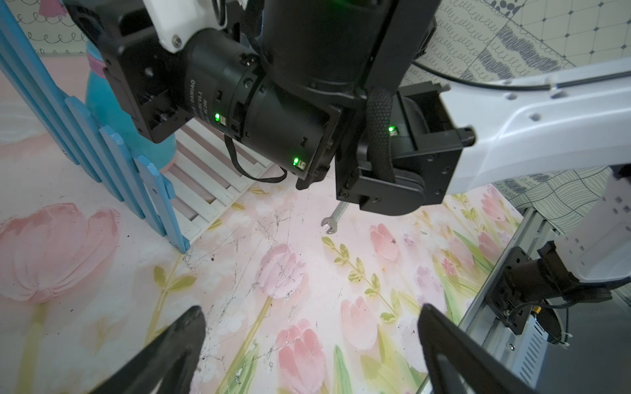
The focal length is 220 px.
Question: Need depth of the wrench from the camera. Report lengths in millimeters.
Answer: 385 mm

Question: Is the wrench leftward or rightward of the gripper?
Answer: Right

